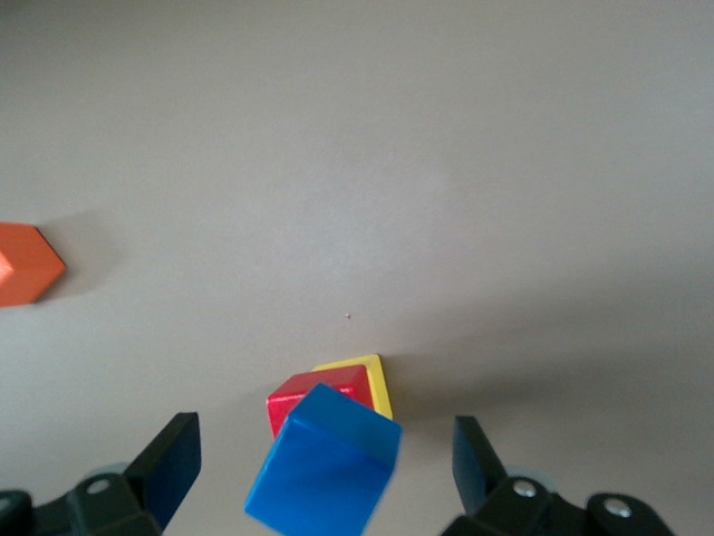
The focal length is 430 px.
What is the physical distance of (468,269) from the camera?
0.999 feet

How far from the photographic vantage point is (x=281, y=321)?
1.076 ft

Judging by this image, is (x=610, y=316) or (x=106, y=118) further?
(x=106, y=118)

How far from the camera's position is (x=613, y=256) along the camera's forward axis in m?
0.289

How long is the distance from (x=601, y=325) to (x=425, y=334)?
0.119 metres

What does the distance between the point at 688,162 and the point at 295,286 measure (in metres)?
0.281

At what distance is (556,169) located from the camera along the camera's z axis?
29.4 cm

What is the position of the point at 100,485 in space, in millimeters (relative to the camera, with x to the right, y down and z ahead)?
(-64, 54, 106)

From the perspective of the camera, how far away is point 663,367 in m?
0.284

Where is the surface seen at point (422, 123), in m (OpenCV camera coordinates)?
(0.045, -0.105, 0.309)

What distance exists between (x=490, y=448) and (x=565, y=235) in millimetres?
211

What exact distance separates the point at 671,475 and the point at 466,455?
248 millimetres

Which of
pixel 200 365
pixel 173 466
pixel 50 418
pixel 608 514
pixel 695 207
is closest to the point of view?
pixel 608 514

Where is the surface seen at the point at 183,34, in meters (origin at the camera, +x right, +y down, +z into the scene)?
(-0.140, -0.187, 0.339)

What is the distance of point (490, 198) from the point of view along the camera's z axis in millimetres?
302

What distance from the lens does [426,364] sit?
0.310 metres

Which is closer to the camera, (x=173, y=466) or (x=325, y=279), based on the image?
(x=173, y=466)

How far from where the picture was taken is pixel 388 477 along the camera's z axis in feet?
0.530

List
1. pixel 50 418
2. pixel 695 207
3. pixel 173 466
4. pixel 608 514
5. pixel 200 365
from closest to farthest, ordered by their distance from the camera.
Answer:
pixel 608 514 → pixel 173 466 → pixel 695 207 → pixel 200 365 → pixel 50 418

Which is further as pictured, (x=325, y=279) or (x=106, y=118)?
(x=106, y=118)

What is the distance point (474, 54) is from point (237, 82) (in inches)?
7.03

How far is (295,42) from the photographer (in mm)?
324

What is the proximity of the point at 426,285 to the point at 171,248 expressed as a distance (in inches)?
7.99
